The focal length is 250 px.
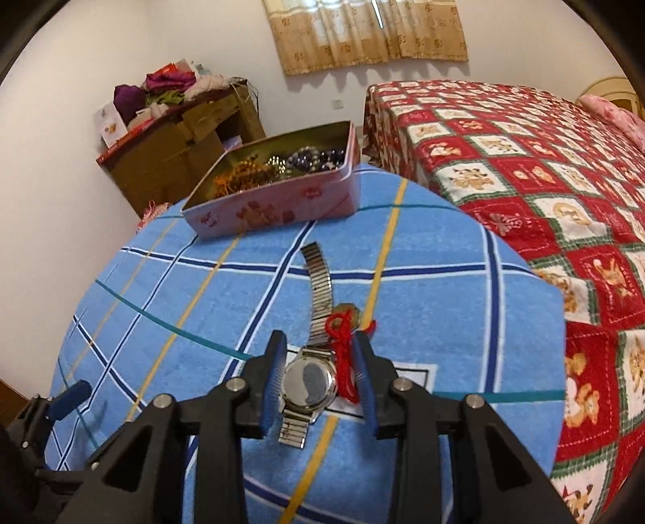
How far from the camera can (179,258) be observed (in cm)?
26.9

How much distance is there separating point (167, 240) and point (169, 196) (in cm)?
103.8

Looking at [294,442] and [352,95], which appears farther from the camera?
[352,95]

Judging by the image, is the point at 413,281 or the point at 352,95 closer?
the point at 413,281

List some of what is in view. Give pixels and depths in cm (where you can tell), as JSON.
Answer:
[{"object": "red cord charm", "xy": [343, 335]}, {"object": "watch", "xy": [308, 385], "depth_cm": 13.1}]

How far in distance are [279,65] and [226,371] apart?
7.037 ft

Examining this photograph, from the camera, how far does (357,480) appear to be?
0.09 m

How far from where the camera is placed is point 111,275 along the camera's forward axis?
0.979 feet

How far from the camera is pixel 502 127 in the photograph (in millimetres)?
300

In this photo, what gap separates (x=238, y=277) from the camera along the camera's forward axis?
21.5 cm

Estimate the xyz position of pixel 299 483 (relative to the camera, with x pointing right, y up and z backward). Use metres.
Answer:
(-0.008, -0.110, -0.096)

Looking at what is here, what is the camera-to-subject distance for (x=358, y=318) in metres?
0.15

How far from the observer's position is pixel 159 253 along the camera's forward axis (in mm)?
292

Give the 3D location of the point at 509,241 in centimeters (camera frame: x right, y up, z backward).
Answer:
(17.2, 3.0, -16.7)

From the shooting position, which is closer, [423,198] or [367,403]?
[367,403]

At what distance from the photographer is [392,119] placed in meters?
0.53

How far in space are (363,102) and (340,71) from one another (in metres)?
0.33

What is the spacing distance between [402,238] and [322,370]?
0.11 m
